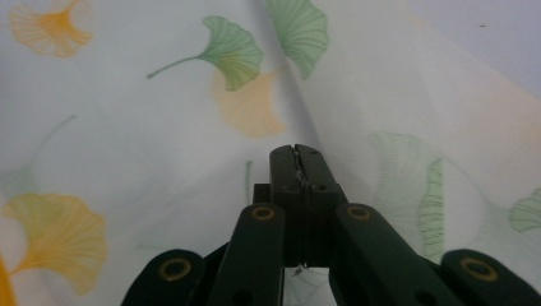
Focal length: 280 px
Out of the surface at [236, 59] and the cloth @ [128, 158], which is closer in?
=> the cloth @ [128, 158]
Could you work out the distance between the surface at [212, 49] and the cloth @ [128, 158]?
=> 0.074 m
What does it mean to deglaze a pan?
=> Loosening browned bits with liquid
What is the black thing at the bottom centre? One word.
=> Gripper
depth from camera for the surface at [498, 129]
=> 0.135 m
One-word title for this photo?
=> Gripper
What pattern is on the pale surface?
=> It has a print of yellow and green fan-shaped leaves.
